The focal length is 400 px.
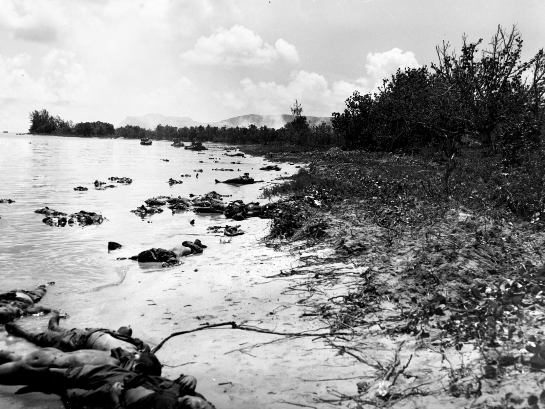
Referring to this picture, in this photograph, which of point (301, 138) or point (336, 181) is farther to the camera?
point (301, 138)

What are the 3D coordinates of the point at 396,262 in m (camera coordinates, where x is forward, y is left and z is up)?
(5.16, -1.57, -0.74)

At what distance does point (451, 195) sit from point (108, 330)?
21.3 ft

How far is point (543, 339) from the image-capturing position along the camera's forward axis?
2897mm

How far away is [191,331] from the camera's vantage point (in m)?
4.17

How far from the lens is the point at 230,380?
3318mm

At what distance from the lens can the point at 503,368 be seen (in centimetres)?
275

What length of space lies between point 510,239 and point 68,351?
5.22 metres

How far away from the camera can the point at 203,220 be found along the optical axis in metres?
11.4

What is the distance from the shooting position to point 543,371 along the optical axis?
2.60m

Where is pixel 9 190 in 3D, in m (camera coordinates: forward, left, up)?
(16.51, 10.90, 0.58)

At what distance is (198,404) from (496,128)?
1586 centimetres

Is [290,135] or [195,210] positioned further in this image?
[290,135]

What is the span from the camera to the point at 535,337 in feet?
9.73

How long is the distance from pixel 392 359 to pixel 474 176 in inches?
311

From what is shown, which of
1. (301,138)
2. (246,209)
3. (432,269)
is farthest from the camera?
(301,138)

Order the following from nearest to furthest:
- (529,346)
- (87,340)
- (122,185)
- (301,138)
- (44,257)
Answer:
1. (529,346)
2. (87,340)
3. (44,257)
4. (122,185)
5. (301,138)

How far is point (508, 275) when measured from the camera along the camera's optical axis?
13.9 ft

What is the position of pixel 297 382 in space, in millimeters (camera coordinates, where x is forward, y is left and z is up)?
(3186, -194, -1403)

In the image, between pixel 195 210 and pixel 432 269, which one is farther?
pixel 195 210

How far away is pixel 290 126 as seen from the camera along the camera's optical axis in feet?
235

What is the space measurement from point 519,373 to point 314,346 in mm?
1609

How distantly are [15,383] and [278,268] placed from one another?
3.56 m
